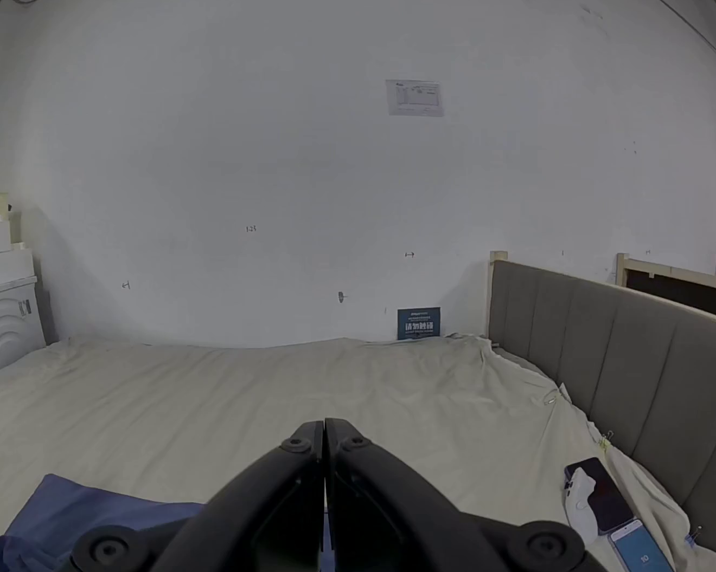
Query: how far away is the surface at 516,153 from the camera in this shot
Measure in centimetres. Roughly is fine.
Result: 114 centimetres
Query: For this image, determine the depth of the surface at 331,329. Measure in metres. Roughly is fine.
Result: 1.22 metres
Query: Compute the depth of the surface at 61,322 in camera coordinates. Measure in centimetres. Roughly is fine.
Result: 114 centimetres
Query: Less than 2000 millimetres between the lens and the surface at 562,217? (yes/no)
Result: yes
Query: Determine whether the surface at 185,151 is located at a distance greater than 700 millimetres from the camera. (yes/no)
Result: yes
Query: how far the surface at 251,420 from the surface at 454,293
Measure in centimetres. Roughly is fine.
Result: 91 centimetres
